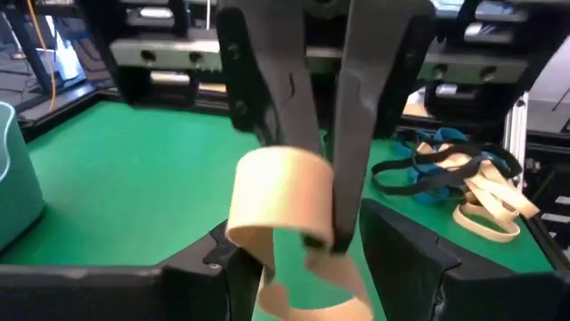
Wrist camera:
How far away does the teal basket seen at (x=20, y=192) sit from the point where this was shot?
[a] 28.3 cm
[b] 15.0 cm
[a] 28.3 cm
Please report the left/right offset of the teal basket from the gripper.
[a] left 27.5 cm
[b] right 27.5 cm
[a] left 27.5 cm
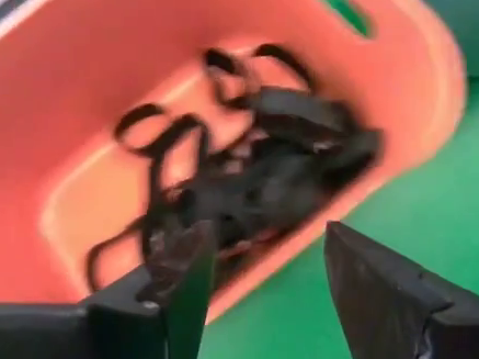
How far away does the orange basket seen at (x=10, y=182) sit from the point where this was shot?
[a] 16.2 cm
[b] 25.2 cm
[b] 25.2 cm
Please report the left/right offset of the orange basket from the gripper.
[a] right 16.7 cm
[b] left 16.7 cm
[b] left 16.7 cm
